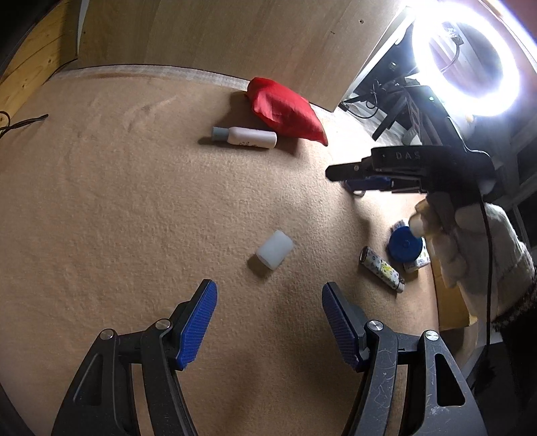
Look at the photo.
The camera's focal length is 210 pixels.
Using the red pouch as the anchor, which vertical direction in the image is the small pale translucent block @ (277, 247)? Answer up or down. Down.
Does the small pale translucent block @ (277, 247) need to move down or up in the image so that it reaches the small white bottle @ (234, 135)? Up.
